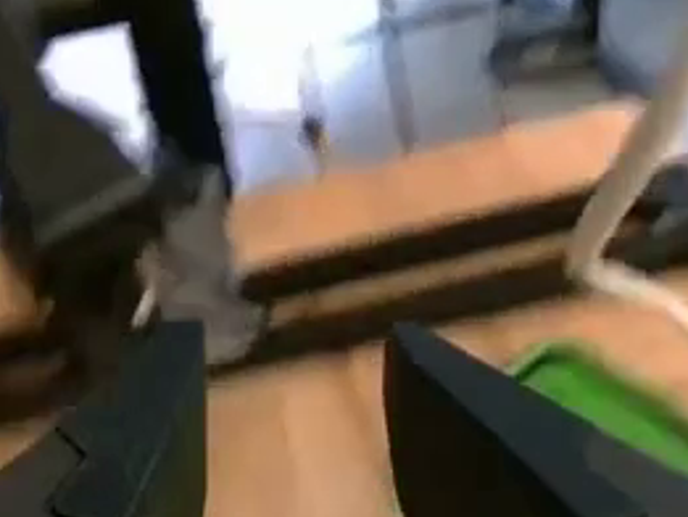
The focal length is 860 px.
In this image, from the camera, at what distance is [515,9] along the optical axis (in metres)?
2.552

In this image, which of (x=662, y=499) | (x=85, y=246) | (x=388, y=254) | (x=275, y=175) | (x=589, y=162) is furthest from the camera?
(x=275, y=175)

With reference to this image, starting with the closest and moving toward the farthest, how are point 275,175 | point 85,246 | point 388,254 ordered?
1. point 85,246
2. point 388,254
3. point 275,175

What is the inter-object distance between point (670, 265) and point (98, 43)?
463 millimetres

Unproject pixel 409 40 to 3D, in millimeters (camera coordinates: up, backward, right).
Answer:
(649, -2548, 188)

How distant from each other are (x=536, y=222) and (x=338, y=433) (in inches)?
7.65

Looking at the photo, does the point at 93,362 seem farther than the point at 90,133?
Yes

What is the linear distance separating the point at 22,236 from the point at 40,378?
12.5 centimetres

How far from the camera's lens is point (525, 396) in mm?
86

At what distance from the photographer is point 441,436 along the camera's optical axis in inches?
3.41

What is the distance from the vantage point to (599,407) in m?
0.417

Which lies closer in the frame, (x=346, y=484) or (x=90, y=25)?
(x=346, y=484)

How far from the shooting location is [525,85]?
7.427ft

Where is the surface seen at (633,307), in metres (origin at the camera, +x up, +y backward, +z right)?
(-0.026, -0.504, 0.159)

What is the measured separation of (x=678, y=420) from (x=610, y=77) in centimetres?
199.4

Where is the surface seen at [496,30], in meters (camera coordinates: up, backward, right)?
(0.659, -2.496, 0.429)

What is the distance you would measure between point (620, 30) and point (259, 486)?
232.7 centimetres

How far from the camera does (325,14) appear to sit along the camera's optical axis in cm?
274.9

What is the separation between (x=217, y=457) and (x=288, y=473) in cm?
4.0

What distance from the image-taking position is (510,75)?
2.308 m

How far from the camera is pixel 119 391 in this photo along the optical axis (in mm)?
81

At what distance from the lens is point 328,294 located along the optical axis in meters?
0.529

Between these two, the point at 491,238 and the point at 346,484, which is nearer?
the point at 346,484
